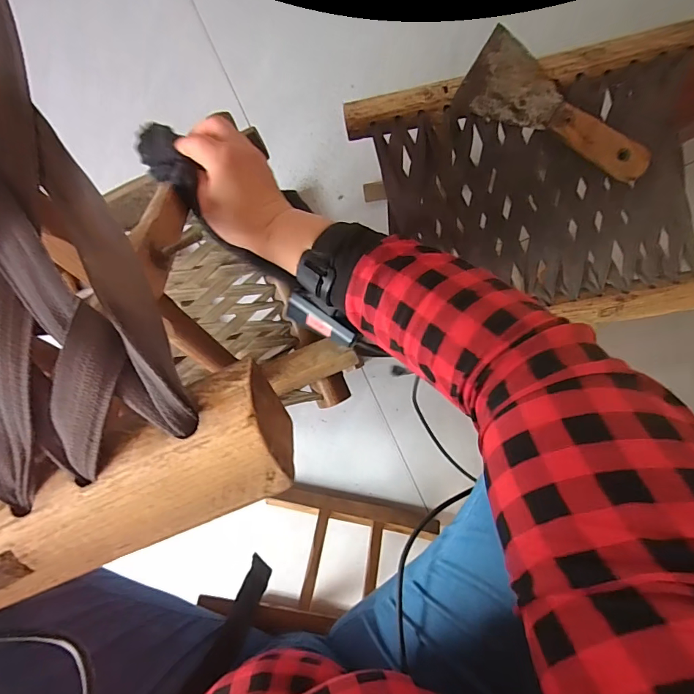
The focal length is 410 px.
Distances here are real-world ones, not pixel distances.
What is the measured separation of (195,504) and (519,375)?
0.167 metres

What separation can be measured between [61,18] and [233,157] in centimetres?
66.0

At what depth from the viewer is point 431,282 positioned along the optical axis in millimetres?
256

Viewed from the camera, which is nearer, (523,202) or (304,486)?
(523,202)

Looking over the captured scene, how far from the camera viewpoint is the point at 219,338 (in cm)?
43.3

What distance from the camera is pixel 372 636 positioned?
1.194 feet

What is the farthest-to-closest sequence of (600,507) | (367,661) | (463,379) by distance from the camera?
(367,661) → (463,379) → (600,507)

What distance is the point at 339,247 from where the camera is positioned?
285 mm

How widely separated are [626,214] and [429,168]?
0.636 feet

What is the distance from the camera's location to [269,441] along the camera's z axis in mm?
105

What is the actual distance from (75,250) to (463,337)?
0.610 ft

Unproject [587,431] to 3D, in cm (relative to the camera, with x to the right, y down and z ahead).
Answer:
(10.6, 3.7, 18.1)

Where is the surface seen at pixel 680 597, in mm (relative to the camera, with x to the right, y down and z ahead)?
(106, 79, 131)

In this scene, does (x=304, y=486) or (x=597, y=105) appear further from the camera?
(x=304, y=486)

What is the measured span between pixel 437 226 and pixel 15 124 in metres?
0.350

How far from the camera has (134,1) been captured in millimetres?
691

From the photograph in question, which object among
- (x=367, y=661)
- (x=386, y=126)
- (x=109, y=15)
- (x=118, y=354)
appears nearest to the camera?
(x=118, y=354)

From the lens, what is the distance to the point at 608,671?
5.19 inches

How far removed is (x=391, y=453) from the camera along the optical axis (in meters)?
0.740

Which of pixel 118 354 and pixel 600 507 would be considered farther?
pixel 600 507

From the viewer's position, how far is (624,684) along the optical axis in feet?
0.418

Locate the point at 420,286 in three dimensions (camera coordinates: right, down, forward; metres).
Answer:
(0.046, -0.038, 0.256)

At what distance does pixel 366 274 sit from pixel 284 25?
2.164 feet
